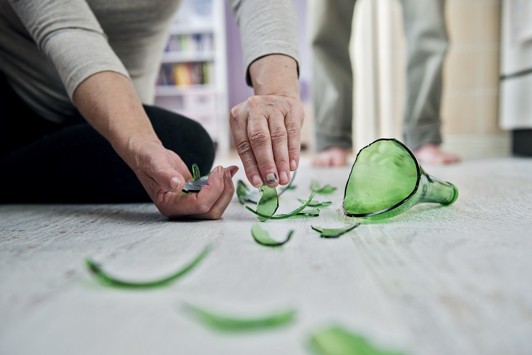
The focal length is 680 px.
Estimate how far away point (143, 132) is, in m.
0.84
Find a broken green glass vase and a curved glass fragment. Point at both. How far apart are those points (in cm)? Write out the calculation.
Broken green glass vase: pixel (391, 182), depth ≈ 79.0 cm
Curved glass fragment: pixel (142, 284), depth ≈ 57.9 cm
Difference in the image plane ≈ 26.5 cm
Depth difference = 79.0 − 57.9 = 21.1 cm
Total distance = √(difference in the image plane² + depth difference²) = √(26.5² + 21.1²) = 33.9 cm
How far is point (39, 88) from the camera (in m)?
1.13
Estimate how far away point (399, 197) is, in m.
0.79
